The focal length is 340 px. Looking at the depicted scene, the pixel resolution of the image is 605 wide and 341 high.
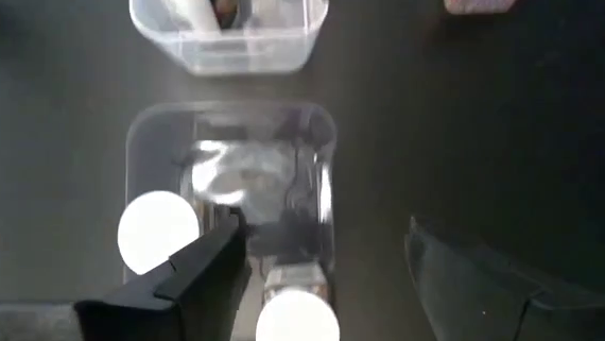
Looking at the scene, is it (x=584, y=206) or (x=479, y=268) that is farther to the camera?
(x=584, y=206)

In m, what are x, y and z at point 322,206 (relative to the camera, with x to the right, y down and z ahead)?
(0.017, 0.032, 0.305)

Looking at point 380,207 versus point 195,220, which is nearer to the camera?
point 195,220

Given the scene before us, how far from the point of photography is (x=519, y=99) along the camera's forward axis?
328mm

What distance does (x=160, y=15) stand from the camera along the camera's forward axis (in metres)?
0.273

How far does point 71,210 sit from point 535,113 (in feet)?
1.422

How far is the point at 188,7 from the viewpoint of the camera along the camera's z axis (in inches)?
9.88

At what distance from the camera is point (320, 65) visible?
12.79 inches

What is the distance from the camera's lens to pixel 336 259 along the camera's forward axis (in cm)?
29.7

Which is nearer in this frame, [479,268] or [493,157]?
[479,268]

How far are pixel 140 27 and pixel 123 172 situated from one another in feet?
0.433

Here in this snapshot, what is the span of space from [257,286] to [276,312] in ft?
0.365

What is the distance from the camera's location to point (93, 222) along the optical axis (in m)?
0.295

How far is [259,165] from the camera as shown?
30.8cm

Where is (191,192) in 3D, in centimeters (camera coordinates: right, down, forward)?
(-9.9, 2.0, 30.2)

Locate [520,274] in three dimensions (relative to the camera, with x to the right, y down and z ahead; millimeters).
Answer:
(43, 20, 68)

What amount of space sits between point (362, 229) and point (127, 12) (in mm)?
302

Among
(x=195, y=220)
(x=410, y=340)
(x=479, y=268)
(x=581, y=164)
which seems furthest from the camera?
(x=581, y=164)

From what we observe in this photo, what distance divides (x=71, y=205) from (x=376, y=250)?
27.1 cm

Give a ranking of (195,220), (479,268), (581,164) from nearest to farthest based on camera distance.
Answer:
(479,268) < (195,220) < (581,164)

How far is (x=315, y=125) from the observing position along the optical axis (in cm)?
26.5

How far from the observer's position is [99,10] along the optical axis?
325 millimetres

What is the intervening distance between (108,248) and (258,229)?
13.1cm
